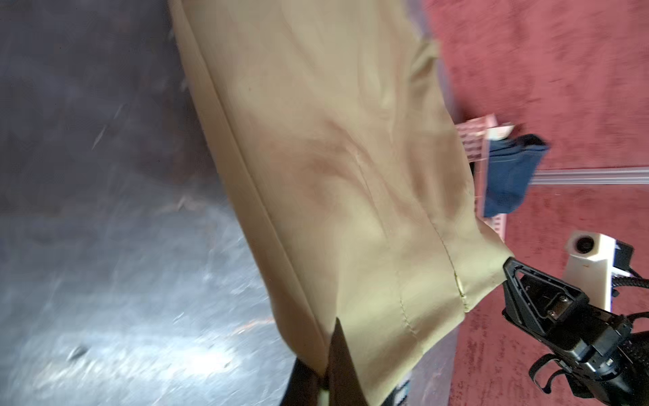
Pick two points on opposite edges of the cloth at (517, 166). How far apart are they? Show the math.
Physical span ~ 17.7 cm
Opposite edges: (514, 210), (520, 136)
Apparent span = sqrt((520 - 514)**2 + (210 - 136)**2) = 74 px
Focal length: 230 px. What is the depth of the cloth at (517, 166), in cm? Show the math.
Distance from the camera = focal length * physical span / apparent span = 230 * 17.7 / 74 = 55.0 cm
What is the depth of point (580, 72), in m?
0.448
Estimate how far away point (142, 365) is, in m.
0.141
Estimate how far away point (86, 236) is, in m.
0.121
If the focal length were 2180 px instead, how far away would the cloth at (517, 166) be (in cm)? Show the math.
Distance from the camera = focal length * physical span / apparent span = 2180 * 17.7 / 74 = 521.4 cm
